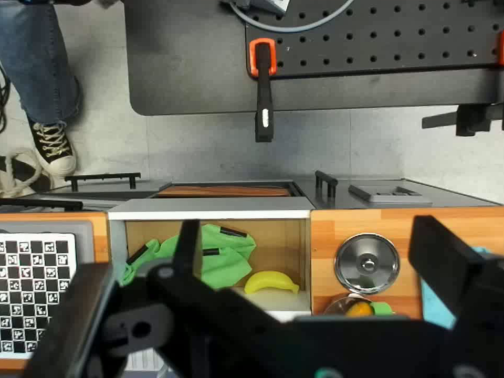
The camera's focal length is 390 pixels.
Input: Would the lid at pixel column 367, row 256 turn out narrow enough for fingers spreading to 20 centimetres?
Output: yes
Input: State whether the lid lies to the right or left of the yellow banana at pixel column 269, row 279 as seen in the image.
Output: right
Input: From the camera's view, does the green cloth at pixel column 227, row 266 sit to the right or to the left of the lid?
Output: left
